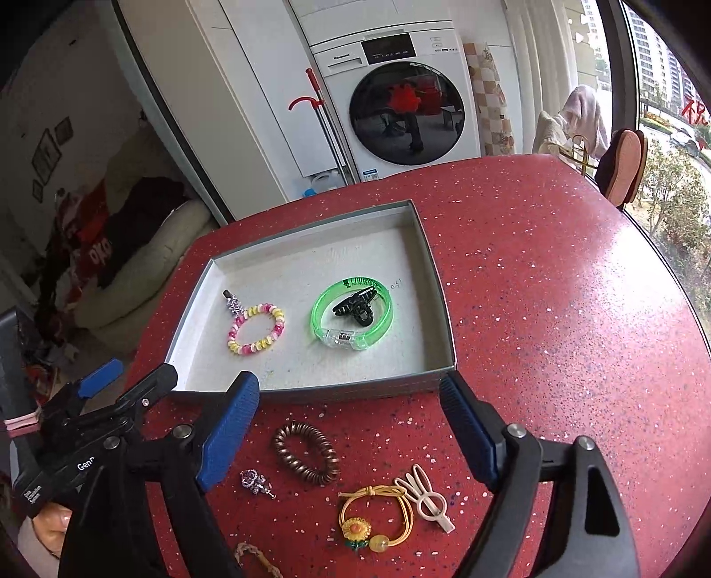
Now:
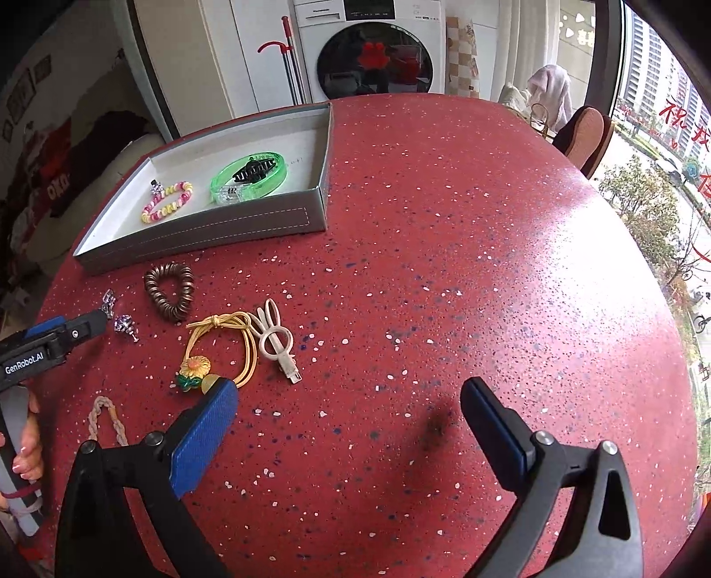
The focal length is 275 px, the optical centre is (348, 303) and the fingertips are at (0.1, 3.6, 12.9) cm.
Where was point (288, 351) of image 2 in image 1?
[444, 512]
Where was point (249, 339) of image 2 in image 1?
[405, 503]
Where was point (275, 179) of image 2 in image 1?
[387, 320]
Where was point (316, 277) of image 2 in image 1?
[454, 439]
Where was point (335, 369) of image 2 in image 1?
[478, 516]
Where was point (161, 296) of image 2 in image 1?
[299, 464]
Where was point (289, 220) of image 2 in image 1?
[422, 386]
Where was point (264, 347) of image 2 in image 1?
[421, 510]
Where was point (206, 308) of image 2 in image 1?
[350, 471]
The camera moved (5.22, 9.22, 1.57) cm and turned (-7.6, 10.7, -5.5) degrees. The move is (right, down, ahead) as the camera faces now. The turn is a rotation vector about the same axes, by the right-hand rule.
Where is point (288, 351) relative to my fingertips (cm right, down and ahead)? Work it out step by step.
Match in image 1: (444, 512)
Lens distortion: too large to triangulate
Depth by eye ≈ 13.4 cm
Right of the camera = (x - centre x) · depth / focal length = (288 - 348) · 13.4 / 275 = -2.9 cm
Down from the camera = (y - centre y) · depth / focal length = (351 - 303) · 13.4 / 275 = 2.3 cm
From the fingertips = (right, down, depth) - fingertips = (-2.9, 2.3, 13.4) - (0.1, 3.6, 12.9) = (-3.0, -1.3, 0.5) cm
If I closed now, would that point be between the fingertips? maybe
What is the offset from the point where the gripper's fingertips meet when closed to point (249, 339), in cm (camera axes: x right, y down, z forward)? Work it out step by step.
Match in image 1: (405, 503)
Lens distortion: too large to triangulate
Depth by eye ≈ 14.7 cm
Right of the camera ≈ -5.6 cm
Down from the camera ≈ 2.0 cm
From the fingertips = (right, down, depth) - fingertips = (-5.6, 2.0, 14.7) - (0.1, 3.6, 12.9) = (-5.7, -1.6, 1.8) cm
If I closed now, would that point be between the fingertips? no
